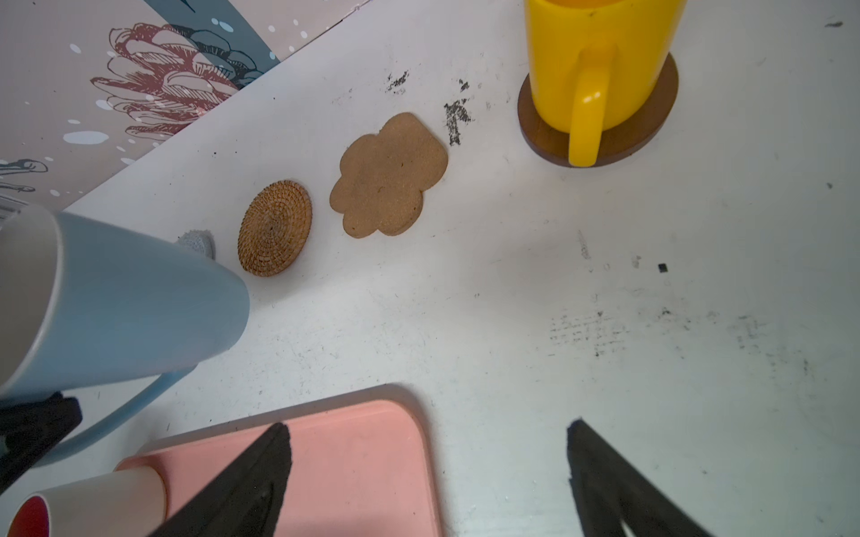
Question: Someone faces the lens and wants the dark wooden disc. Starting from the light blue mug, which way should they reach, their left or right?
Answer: Left.

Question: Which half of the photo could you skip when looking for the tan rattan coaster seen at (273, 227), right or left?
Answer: Right.

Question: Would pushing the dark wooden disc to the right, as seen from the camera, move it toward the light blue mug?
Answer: No.

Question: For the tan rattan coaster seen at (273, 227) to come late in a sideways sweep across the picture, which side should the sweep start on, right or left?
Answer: Right.

